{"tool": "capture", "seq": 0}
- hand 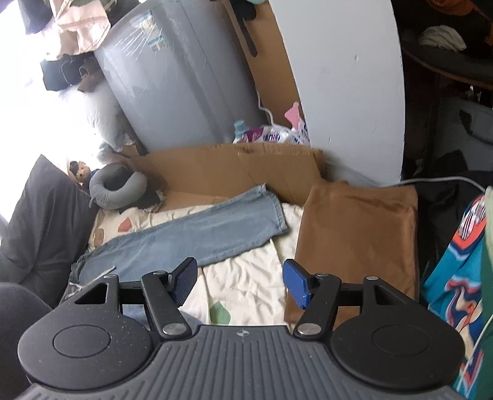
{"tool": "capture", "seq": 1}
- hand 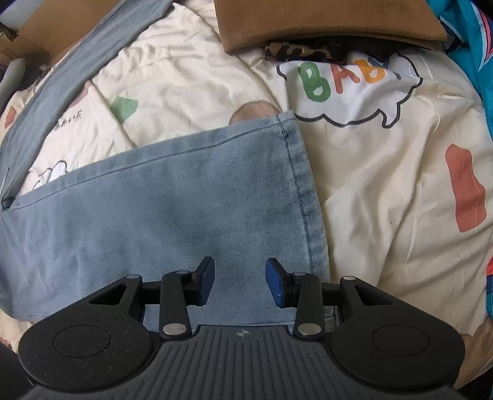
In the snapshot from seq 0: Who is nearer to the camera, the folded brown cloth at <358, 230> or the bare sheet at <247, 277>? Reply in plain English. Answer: The folded brown cloth is the nearer one.
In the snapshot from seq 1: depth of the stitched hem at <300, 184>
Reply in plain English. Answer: Somewhere near 8 in.
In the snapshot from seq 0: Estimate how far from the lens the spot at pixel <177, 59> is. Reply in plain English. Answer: The depth is 23 in.
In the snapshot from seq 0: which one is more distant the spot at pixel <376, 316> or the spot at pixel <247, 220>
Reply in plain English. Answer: The spot at pixel <247, 220> is the farther one.
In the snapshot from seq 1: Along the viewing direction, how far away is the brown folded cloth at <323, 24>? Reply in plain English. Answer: Looks like 6 in.
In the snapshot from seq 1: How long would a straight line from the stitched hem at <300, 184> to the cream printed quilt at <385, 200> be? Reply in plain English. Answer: About 3 in apart.
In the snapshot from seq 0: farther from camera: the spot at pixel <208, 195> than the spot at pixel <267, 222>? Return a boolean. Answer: True
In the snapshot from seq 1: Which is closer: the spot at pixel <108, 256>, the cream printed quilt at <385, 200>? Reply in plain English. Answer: The cream printed quilt at <385, 200> is closer to the camera.
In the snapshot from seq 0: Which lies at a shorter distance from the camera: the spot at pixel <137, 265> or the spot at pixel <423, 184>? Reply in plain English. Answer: It's the spot at pixel <423, 184>.
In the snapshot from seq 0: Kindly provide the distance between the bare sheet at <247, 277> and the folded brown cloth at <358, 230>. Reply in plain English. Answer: ~12 in
